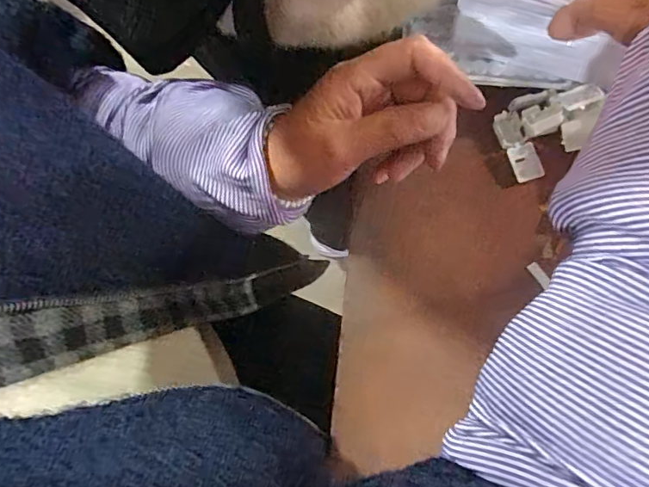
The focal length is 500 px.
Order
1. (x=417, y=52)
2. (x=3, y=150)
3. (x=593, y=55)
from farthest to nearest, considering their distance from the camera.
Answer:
(x=593, y=55) → (x=417, y=52) → (x=3, y=150)

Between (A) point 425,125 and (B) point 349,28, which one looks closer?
(A) point 425,125

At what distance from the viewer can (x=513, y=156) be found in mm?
350

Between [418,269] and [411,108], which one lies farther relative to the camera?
[418,269]

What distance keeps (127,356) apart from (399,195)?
20.5cm

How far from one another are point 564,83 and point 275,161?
0.736 ft

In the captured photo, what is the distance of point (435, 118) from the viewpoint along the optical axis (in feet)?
0.899

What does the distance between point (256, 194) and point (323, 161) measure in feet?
0.155

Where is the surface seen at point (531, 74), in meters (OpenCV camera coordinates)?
(0.158, -0.129, 0.355)

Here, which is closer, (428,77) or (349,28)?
(428,77)

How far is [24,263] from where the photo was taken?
0.782ft

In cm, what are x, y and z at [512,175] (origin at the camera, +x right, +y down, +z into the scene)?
(14.0, -5.0, 35.1)

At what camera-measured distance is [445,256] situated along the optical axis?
0.351 m

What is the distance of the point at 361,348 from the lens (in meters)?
0.337

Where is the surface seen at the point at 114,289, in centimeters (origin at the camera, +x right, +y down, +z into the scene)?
(-10.6, 2.3, 27.9)

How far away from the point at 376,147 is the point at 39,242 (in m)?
0.168

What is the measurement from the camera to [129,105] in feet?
1.165

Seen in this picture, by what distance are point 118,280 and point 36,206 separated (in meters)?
0.056

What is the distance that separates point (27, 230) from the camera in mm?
241

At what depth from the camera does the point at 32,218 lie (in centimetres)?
24.3

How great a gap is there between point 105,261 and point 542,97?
305 mm

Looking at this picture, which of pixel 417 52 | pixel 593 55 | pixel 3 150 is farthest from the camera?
pixel 593 55

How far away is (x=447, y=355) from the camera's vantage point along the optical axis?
1.071ft
